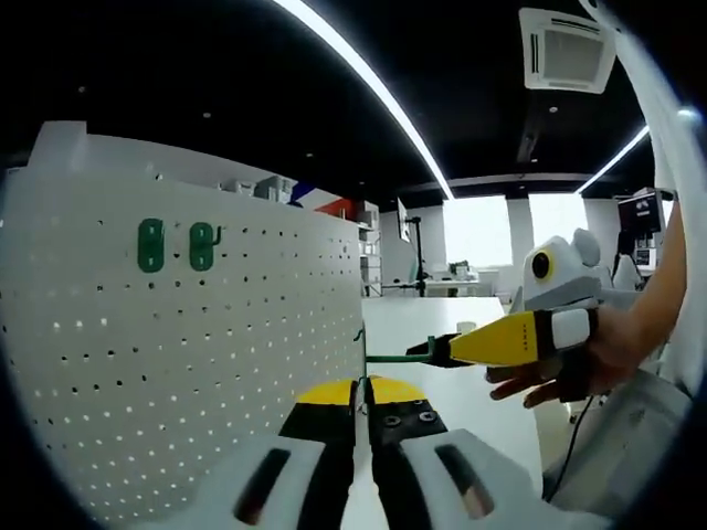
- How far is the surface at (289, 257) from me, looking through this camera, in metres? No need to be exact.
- ~0.28 m
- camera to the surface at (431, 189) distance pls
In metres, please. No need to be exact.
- ~5.13 m
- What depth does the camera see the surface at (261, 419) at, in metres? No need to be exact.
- ~0.22 m
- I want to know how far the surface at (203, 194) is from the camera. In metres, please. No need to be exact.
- ~0.18 m
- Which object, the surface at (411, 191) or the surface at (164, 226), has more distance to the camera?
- The surface at (411, 191)
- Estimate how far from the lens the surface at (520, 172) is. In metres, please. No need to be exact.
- ~3.64 m
